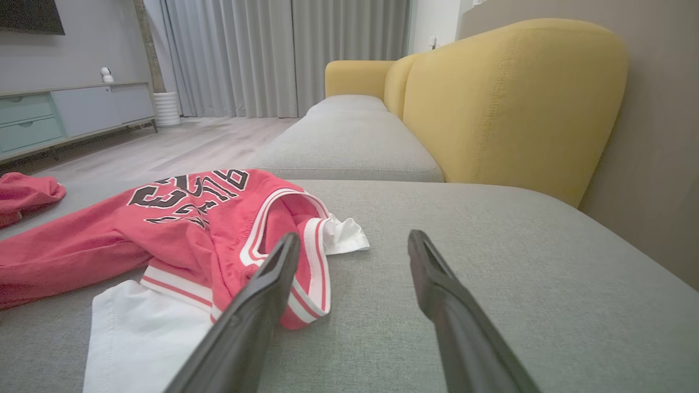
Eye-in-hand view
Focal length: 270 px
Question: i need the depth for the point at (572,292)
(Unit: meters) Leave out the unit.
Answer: 0.256

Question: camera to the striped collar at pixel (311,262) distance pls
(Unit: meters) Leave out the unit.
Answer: 0.254

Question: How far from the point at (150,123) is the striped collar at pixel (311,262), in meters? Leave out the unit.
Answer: 3.734

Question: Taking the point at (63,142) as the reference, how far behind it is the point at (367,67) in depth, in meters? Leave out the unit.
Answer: 0.833

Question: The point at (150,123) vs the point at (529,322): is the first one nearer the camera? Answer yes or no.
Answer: no

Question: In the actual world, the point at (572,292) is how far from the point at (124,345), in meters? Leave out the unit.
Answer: 0.395

